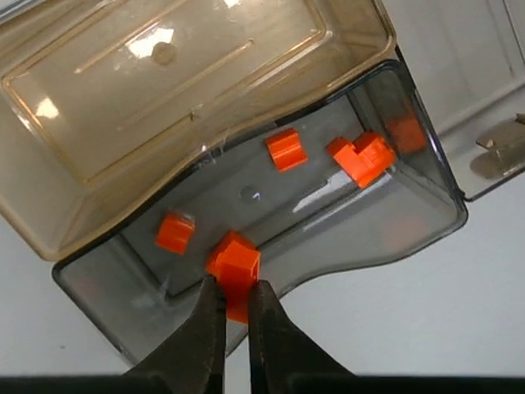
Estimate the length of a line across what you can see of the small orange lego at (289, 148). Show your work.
Actual size ≈ 1.5 cm
Opposite edges: (272, 156), (301, 144)
Apparent size = √((301 - 272)² + (156 - 144)²) = 31 px
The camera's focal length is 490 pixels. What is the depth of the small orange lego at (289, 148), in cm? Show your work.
Depth = focal length · actual size / apparent size = 490 · 1.5 / 31 = 23.7 cm
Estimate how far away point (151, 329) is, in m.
0.245
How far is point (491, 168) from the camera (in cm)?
21.1
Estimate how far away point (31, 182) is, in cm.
21.1
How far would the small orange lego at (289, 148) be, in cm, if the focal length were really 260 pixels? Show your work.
Depth = focal length · actual size / apparent size = 260 · 1.5 / 31 = 12.6 cm
